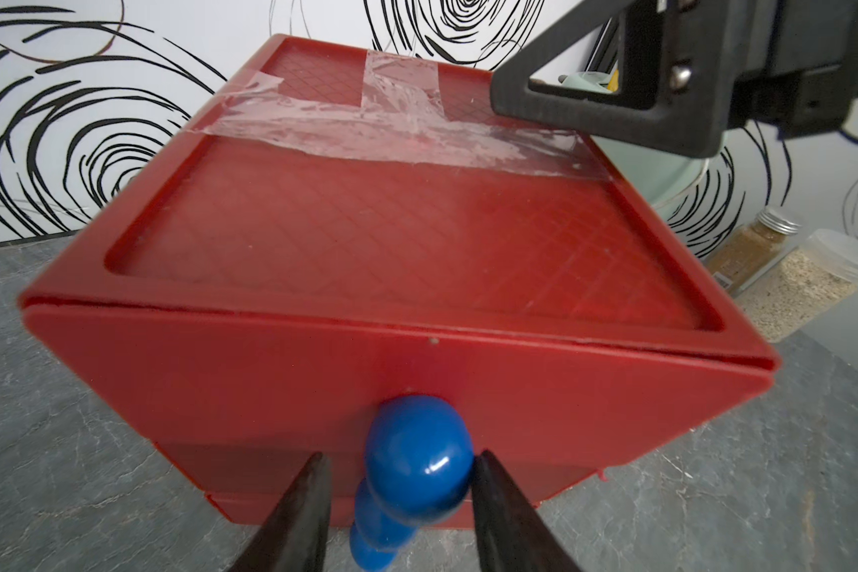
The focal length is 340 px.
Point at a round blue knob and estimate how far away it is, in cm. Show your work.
Position in the image: (417, 456)
Edge pixels: (364, 460), (472, 460)
Size in the image = 472 − 364 = 108 px
Real size ≈ 2.8 cm
Depth = focal length × real size / size in the image = 340 × 2.8 / 108 = 8.8 cm
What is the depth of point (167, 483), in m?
0.238
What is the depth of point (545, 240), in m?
0.112
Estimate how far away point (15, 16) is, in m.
0.296
